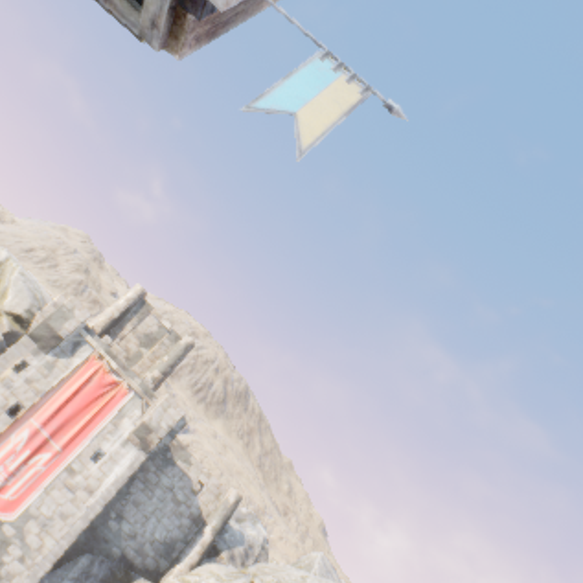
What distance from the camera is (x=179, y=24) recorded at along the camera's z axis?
9.57ft

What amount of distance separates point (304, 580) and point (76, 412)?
17084mm

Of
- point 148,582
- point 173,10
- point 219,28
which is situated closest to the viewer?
point 173,10

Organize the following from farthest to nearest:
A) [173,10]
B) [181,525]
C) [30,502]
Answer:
[181,525] → [30,502] → [173,10]

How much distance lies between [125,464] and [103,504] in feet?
6.72

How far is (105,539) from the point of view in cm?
3439

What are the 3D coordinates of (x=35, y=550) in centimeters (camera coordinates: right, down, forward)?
(-1179, 1163, 3010)

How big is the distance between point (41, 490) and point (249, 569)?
13267 mm

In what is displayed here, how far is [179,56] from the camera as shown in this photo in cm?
308

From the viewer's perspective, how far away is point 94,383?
32694 millimetres

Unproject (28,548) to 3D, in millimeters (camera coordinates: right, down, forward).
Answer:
(-12084, 11497, 29979)

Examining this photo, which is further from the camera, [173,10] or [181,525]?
[181,525]

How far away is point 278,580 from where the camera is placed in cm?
3671

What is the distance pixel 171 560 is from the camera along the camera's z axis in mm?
35715

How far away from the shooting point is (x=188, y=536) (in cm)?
3642

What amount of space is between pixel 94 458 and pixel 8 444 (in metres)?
4.71

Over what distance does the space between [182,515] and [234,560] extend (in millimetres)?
4029

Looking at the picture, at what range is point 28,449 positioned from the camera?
30.6m

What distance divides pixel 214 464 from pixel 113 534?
133ft

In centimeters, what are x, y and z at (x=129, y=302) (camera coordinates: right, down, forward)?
(-1054, 34, 3964)

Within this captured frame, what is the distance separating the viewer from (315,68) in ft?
7.34

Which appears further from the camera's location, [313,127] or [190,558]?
[190,558]
